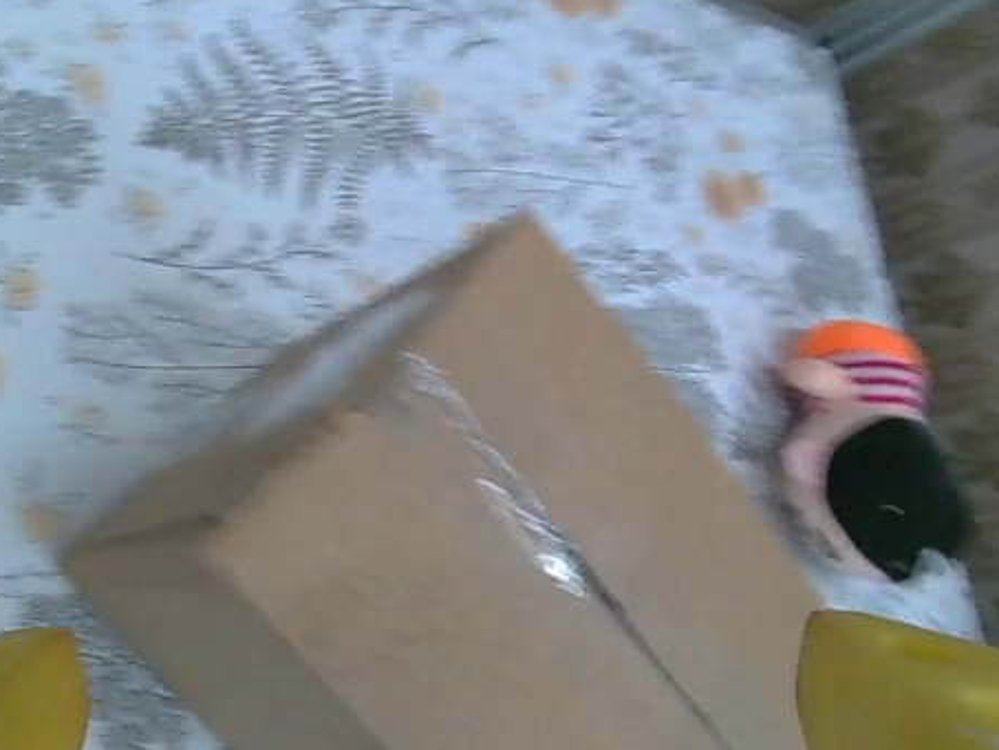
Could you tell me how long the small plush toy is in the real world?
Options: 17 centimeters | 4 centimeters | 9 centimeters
17 centimeters

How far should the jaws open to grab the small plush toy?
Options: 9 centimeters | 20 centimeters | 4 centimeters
9 centimeters

